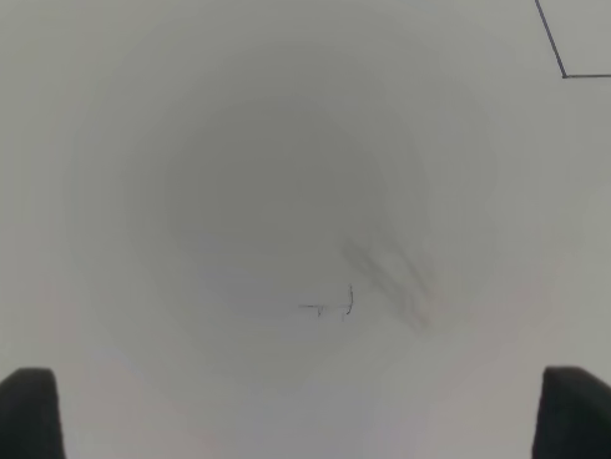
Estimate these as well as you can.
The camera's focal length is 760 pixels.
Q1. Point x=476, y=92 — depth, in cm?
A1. 50.4 centimetres, roughly.

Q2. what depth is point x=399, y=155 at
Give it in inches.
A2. About 18.6 inches from the camera.

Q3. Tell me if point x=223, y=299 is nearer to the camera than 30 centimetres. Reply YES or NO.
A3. NO

